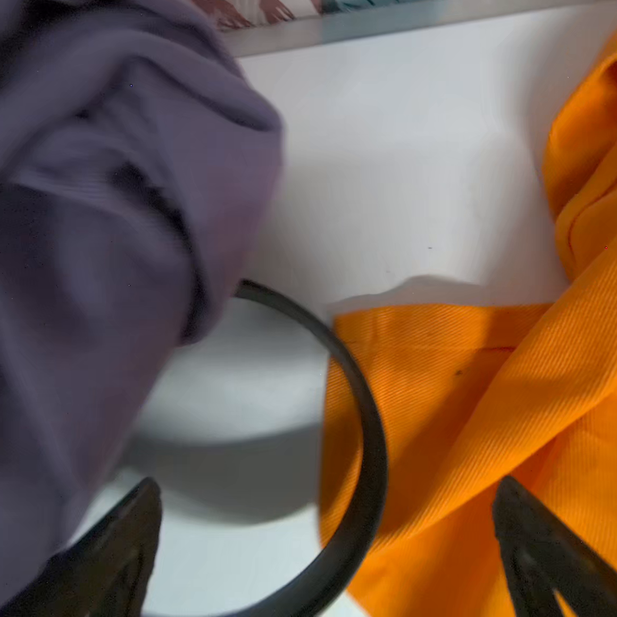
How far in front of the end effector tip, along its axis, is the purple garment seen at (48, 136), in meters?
Roughly 0.043 m.
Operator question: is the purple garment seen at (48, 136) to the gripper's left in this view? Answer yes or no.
yes
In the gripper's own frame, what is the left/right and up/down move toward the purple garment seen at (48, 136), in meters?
Left by 0.075 m; up by 0.079 m.
